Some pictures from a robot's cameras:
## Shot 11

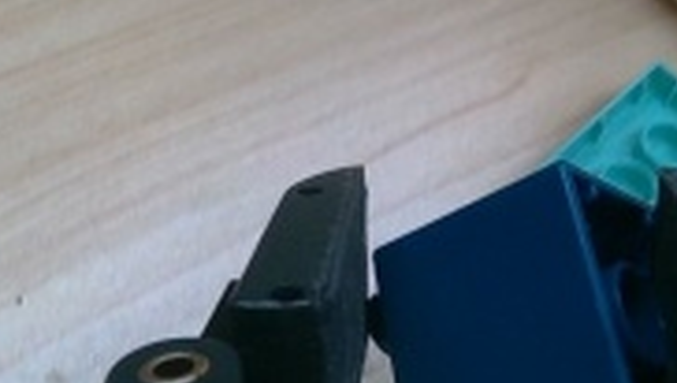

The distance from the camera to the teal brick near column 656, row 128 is 17.5 centimetres.
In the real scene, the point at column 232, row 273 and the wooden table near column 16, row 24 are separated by 8.4 centimetres, point to point.
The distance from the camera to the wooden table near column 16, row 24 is 20.0 centimetres.
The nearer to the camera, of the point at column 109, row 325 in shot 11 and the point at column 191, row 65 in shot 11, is the point at column 109, row 325 in shot 11.
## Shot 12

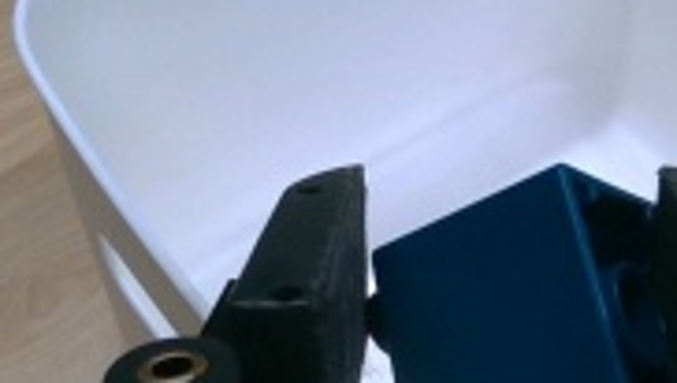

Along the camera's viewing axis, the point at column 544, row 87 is 36.8 centimetres out.
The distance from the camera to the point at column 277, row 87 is 28.0 centimetres.
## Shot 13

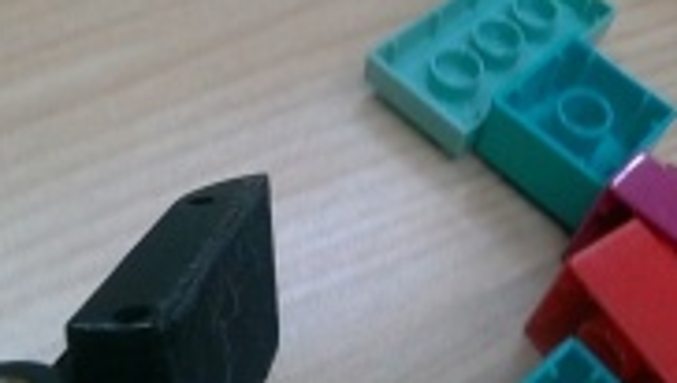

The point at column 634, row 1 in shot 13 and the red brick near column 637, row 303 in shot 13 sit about 12.2 centimetres from each other.
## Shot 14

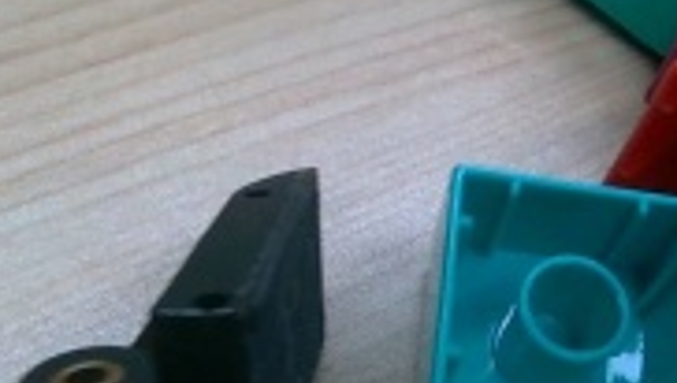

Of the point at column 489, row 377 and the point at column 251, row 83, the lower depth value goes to the point at column 489, row 377.
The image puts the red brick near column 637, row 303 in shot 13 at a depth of 14.3 centimetres.
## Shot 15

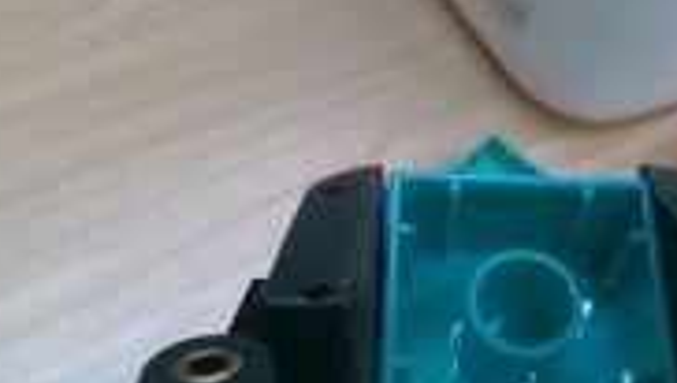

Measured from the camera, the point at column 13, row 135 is 23.2 centimetres away.
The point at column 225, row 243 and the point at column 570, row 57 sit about 10.8 centimetres from each other.
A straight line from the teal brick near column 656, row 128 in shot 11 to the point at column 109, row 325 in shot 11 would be 12.3 centimetres long.
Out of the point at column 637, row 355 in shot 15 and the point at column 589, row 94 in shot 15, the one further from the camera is the point at column 589, row 94 in shot 15.
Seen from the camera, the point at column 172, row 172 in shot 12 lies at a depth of 27.0 centimetres.
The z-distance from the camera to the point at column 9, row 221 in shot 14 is 11.8 centimetres.
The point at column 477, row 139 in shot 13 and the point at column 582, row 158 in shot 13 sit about 2.5 centimetres from each other.
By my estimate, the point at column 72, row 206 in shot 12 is 32.6 centimetres from the camera.
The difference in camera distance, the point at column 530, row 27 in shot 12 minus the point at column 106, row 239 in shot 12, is 15.7 centimetres.
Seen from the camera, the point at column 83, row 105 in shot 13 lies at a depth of 19.4 centimetres.
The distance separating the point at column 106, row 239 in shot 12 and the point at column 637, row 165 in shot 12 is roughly 25.4 centimetres.
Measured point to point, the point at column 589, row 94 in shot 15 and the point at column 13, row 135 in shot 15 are 16.2 centimetres apart.
